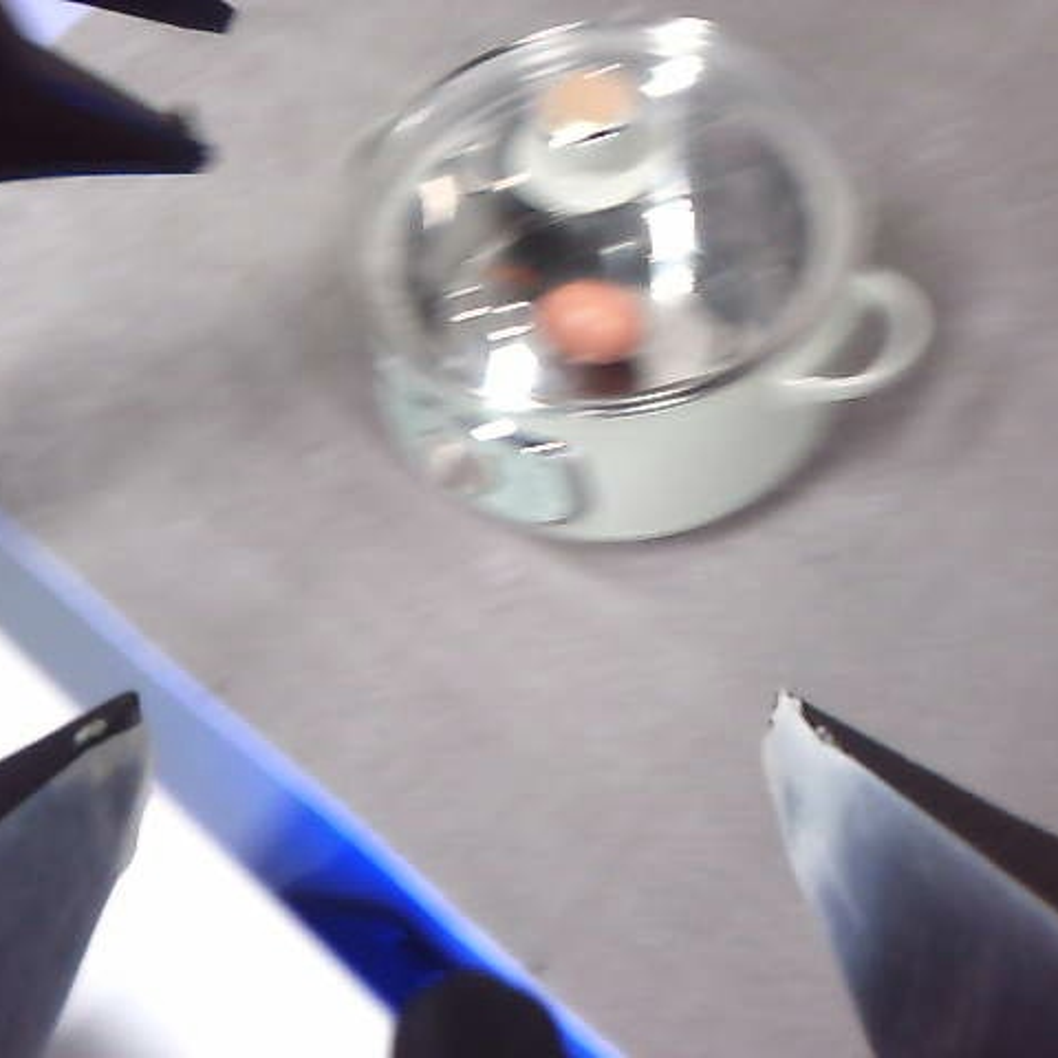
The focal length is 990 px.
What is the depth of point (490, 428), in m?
0.45
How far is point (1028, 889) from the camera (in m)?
0.08
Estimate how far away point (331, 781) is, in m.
0.50
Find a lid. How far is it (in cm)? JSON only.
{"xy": [523, 258], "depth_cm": 59.2}
